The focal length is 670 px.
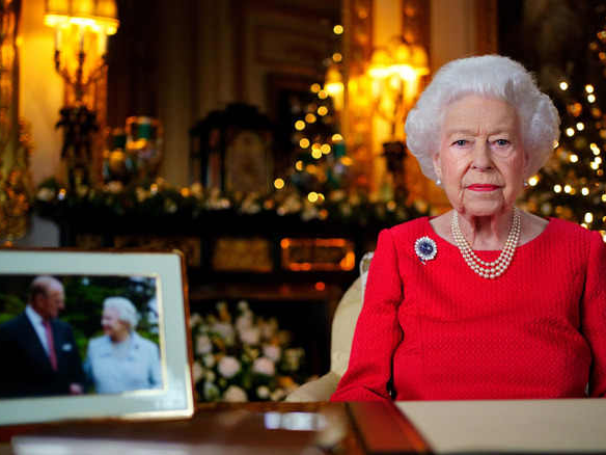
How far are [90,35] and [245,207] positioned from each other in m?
1.36

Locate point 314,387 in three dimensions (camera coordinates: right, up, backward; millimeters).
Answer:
(33, -440, -1842)

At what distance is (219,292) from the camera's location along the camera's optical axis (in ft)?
13.6

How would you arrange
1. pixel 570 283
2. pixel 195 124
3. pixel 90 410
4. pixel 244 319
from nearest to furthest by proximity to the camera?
pixel 90 410
pixel 570 283
pixel 244 319
pixel 195 124

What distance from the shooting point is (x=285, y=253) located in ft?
14.1

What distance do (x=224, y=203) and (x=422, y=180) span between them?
1686mm

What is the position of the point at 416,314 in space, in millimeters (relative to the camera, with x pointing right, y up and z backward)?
(270, -206, -1582)

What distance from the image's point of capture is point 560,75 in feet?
14.8

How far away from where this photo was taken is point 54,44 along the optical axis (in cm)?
403

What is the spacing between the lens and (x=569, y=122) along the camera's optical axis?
3.93m

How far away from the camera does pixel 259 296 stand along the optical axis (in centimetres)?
422

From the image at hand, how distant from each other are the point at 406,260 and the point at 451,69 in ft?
1.60

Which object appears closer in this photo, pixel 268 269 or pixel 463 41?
pixel 268 269

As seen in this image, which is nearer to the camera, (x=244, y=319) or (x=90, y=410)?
(x=90, y=410)

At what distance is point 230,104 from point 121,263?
3530mm

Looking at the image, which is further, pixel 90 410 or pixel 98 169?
pixel 98 169

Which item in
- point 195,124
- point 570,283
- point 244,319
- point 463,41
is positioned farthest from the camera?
point 463,41

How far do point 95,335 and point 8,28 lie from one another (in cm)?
355

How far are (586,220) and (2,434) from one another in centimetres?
339

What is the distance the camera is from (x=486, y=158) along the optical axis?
154 cm

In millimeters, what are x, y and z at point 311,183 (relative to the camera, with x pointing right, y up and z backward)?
(60, 297, -4515)

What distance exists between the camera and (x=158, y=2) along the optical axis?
440 centimetres

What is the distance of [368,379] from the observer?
149 centimetres
